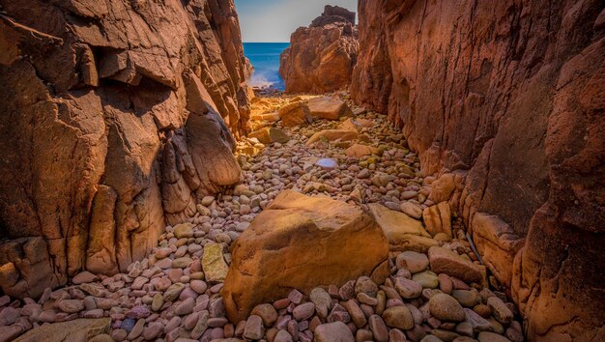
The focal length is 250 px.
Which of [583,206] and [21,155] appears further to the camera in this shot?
[21,155]

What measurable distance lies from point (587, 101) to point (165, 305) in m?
3.37

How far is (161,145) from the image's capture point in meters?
3.23

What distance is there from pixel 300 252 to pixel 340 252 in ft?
1.22

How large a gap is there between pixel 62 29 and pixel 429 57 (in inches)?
185

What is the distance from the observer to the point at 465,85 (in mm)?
3098

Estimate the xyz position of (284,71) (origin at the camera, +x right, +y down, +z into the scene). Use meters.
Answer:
(-1.43, -7.90, 19.80)

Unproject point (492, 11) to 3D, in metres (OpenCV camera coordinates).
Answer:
(2.06, -1.74, 2.70)

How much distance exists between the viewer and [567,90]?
1.55m

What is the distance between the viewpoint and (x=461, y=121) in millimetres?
3111

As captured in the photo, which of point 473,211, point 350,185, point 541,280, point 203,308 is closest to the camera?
point 541,280

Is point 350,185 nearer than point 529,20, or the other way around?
point 529,20

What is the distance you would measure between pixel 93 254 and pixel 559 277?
149 inches

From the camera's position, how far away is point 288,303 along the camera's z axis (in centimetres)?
204

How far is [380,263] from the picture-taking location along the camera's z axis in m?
2.29

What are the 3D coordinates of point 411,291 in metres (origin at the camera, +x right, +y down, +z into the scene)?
(0.91, 1.01, 2.07)

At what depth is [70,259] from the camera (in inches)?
92.2

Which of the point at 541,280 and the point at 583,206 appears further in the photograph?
the point at 541,280

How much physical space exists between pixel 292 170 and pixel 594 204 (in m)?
3.64

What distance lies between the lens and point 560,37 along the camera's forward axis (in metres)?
1.82

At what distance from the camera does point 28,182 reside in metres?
2.23

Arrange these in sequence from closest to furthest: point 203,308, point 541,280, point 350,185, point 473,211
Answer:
point 541,280, point 203,308, point 473,211, point 350,185

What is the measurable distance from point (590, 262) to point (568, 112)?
89 cm
